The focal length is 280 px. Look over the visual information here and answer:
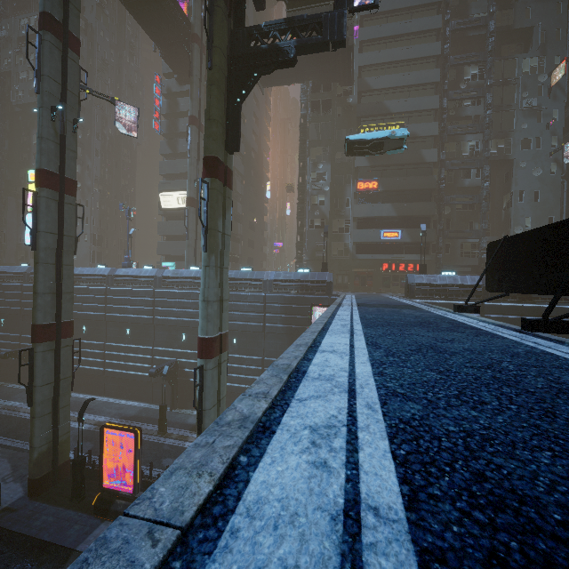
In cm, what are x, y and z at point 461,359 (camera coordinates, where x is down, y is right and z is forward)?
(100, 236, 379)

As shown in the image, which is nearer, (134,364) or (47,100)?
(47,100)

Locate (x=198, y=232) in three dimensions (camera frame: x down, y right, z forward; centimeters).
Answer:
(-604, -996, 3303)

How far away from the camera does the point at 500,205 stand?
35812mm

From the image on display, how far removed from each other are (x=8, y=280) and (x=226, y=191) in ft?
120

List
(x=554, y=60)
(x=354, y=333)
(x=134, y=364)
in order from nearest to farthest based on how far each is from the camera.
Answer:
(x=354, y=333)
(x=134, y=364)
(x=554, y=60)

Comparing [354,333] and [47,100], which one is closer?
[354,333]

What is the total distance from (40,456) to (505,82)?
54.8 metres

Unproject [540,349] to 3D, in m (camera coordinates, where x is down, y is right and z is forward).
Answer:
(1.05, 4.10, 4.56)

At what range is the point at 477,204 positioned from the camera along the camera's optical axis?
115 feet

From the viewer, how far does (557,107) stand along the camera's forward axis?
31953mm

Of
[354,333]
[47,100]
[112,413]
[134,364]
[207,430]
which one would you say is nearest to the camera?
[207,430]

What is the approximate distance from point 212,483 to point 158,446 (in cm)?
2570

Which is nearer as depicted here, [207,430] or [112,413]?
[207,430]

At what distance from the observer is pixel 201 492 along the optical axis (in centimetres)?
125

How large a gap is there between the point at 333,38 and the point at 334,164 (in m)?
24.5

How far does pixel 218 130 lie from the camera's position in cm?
1422

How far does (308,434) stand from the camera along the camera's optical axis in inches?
71.0

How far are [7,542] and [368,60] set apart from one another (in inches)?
1976

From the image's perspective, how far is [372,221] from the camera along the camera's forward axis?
112 feet

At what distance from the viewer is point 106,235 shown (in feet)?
177

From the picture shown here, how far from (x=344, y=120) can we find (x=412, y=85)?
8.40 metres

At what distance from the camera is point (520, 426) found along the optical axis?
6.54ft
